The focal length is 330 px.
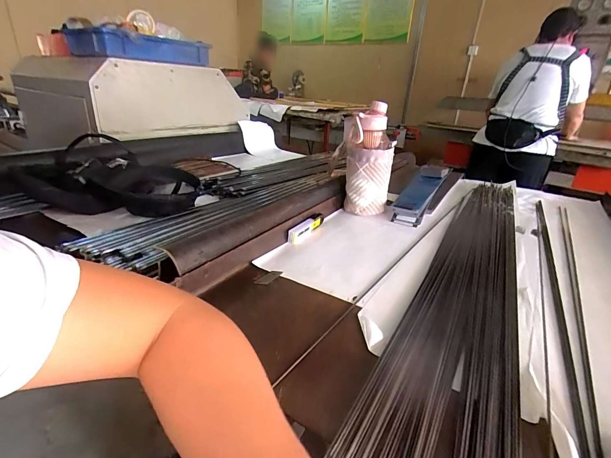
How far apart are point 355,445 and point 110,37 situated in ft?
4.338

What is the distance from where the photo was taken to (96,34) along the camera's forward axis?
1.072 metres

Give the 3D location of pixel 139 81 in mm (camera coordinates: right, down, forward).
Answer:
(-574, -510, 1135)

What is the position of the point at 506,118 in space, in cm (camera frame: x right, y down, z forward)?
(101.3, -55.8, 165.7)

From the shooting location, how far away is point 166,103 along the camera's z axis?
47.65 inches

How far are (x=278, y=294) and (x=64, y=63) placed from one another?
4.160ft

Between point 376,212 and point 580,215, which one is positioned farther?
point 580,215

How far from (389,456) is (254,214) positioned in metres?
0.399

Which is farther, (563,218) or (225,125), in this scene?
(225,125)

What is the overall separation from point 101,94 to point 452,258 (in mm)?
1178

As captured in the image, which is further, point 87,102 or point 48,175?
point 87,102

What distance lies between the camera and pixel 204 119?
4.309 ft

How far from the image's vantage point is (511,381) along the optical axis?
36.2 centimetres

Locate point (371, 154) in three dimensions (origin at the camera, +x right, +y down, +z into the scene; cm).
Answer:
(14.5, -16.3, 72.0)

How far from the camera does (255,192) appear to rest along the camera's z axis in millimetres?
882

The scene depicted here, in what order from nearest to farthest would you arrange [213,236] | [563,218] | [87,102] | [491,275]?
[213,236] < [491,275] < [563,218] < [87,102]

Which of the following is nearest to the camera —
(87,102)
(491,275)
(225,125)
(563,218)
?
(491,275)

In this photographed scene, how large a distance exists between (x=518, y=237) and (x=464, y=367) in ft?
1.547

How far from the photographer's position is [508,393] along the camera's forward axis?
34.7 centimetres

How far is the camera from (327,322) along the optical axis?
428 millimetres

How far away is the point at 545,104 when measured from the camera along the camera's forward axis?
5.221 ft

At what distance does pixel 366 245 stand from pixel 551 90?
5.176 feet

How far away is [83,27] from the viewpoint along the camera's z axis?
1.120 metres
